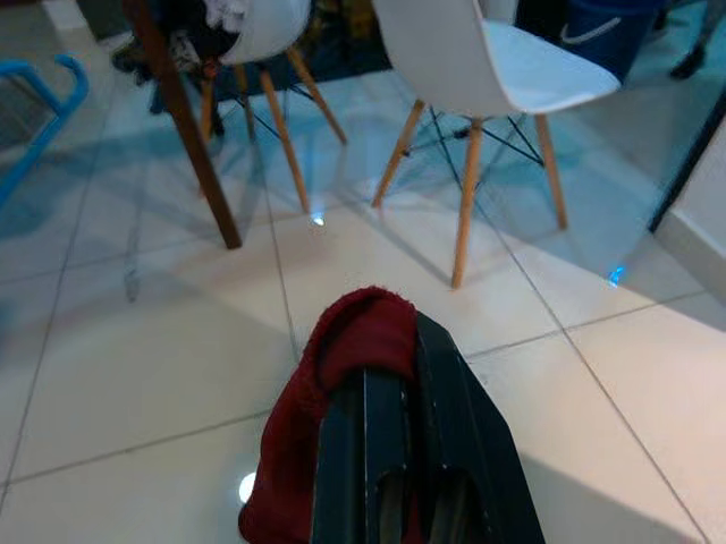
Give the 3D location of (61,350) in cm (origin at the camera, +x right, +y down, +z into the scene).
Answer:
(-70.1, 19.3, 106.1)

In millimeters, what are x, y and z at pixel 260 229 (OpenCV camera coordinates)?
(-287, -105, 1271)

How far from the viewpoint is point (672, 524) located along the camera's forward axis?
74.9 cm

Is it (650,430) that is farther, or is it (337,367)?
(650,430)

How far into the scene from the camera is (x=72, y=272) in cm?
122.3

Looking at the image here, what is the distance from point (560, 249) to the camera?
1134 millimetres

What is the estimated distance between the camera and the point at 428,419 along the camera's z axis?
71mm

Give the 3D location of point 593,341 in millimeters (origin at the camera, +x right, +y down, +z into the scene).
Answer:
(481, 156, 964)

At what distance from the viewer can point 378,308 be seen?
90 millimetres

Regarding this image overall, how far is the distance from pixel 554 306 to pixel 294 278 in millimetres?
613

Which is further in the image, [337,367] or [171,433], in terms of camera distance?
[171,433]

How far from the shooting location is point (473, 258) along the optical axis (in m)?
1.138

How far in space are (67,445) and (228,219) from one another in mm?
594

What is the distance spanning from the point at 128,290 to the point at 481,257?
2.930 feet

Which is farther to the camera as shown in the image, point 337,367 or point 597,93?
point 597,93

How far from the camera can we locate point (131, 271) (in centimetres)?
120.6

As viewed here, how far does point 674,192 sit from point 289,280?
3.020 ft

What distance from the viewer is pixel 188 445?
0.891 meters

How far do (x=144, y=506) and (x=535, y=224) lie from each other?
42.03 inches

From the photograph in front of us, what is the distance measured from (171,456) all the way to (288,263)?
510mm

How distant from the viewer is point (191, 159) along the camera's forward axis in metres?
1.030
